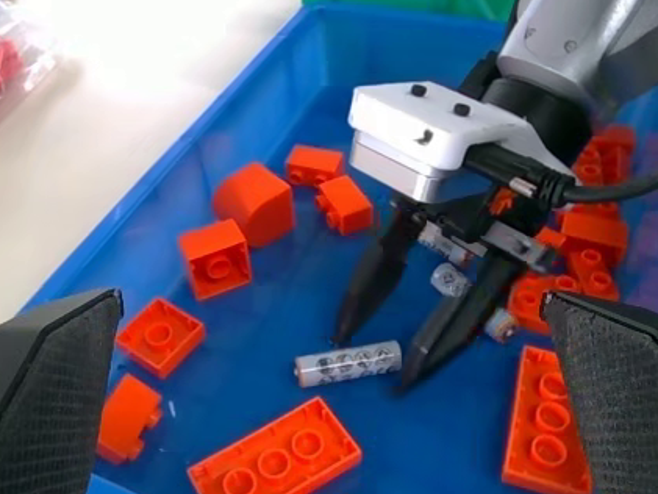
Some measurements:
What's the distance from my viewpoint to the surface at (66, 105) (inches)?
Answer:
17.2 inches
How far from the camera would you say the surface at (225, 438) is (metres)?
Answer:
0.241 metres
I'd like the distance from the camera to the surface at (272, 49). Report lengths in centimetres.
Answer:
35.9 centimetres
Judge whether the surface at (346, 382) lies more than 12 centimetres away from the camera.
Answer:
Yes
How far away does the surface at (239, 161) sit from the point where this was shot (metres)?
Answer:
0.341 metres
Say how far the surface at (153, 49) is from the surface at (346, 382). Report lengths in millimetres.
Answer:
353 millimetres
